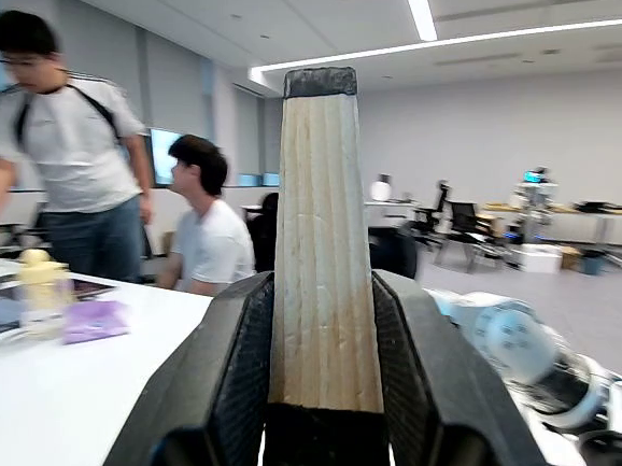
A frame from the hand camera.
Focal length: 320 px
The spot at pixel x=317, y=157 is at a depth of 103 mm.
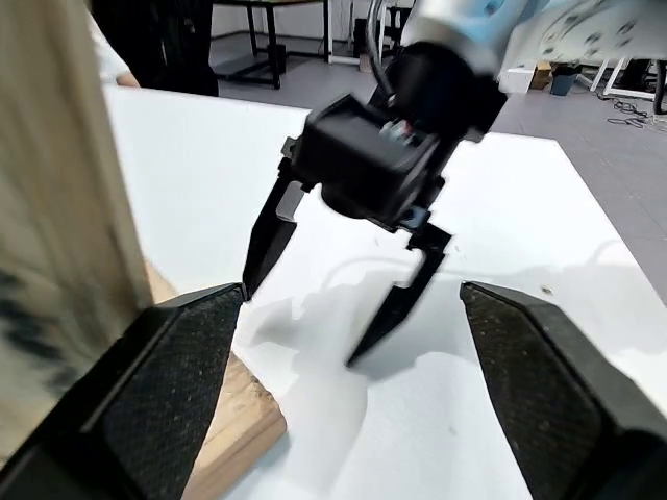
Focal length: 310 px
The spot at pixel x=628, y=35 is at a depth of 180 mm.
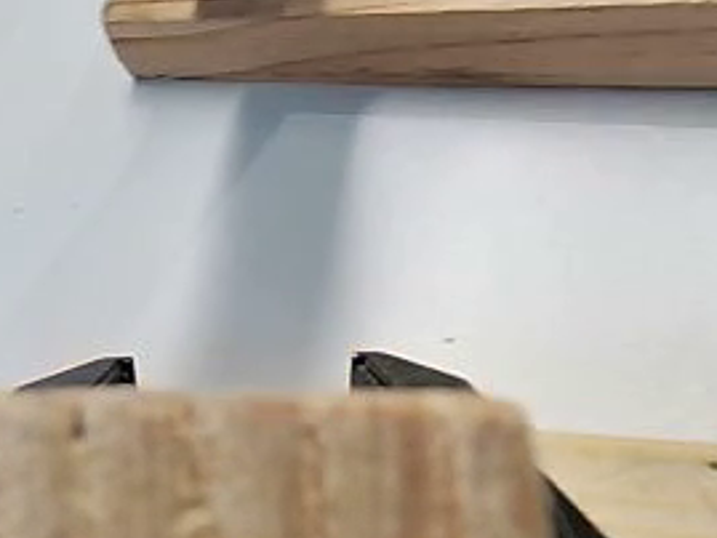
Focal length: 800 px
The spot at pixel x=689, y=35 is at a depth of 200 mm.
